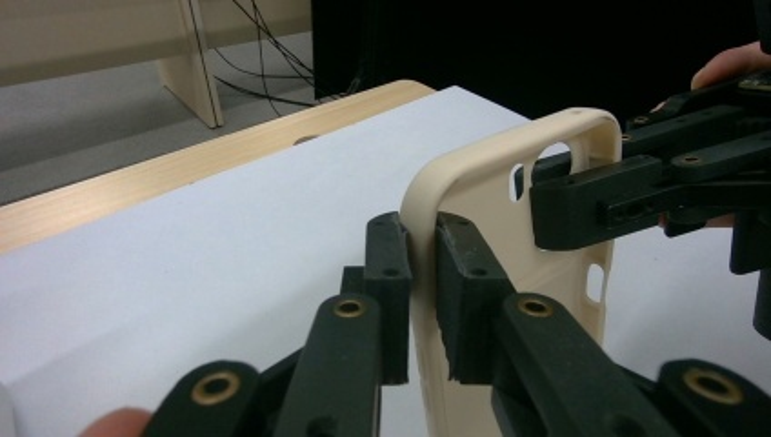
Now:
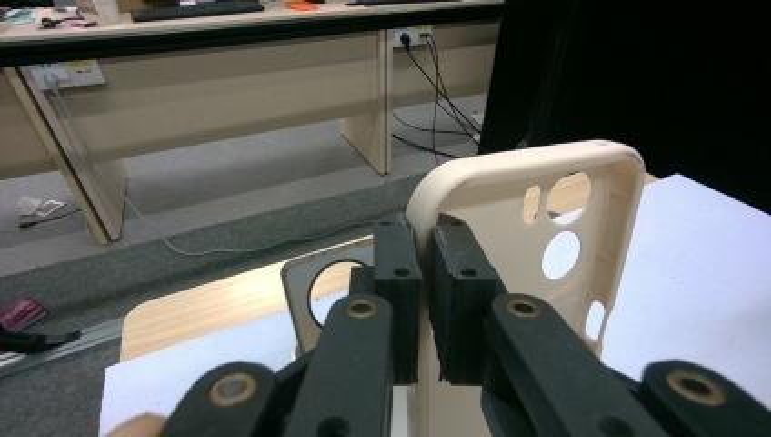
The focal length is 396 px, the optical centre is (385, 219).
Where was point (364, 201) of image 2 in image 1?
hidden
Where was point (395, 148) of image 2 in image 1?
[226, 97]
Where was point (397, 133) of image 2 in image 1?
[229, 81]
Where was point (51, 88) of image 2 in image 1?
out of view
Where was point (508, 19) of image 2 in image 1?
out of view
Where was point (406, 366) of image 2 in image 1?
on the gripper
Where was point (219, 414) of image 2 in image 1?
on the gripper
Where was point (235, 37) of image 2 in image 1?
out of view
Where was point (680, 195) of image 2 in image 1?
[453, 106]
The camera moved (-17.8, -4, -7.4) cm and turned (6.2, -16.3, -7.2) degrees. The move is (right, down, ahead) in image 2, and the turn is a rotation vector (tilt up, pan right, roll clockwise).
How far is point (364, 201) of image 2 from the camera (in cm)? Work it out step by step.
Match in image 1: hidden, so can't triangulate
Depth ~ 179.0 cm
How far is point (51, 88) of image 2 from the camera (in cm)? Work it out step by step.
Match in image 1: out of view, so can't triangulate
Depth ~ 125.5 cm
